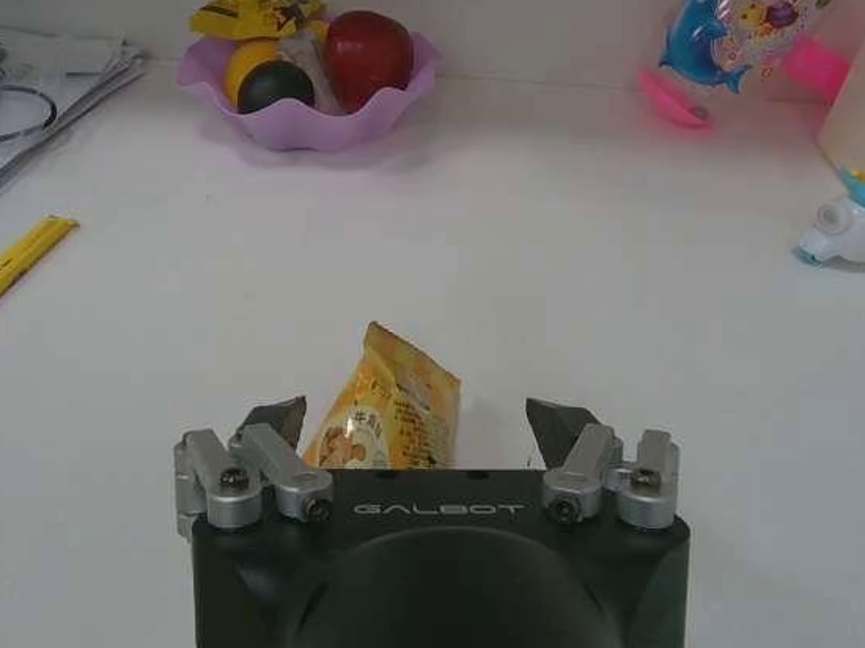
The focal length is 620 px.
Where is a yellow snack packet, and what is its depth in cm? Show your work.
Pixel: (246, 14)
Endpoints: (194, 14), (313, 14)
Apparent size = 313 − 194 = 119 px
Physical size ≈ 10.0 cm
Distance = focal length × physical size / apparent size = 620 × 10.0 / 119 = 52.1 cm
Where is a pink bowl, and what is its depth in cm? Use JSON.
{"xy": [285, 125], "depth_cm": 46.0}
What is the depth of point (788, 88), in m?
0.583
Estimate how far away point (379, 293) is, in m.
0.373
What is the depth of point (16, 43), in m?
0.608
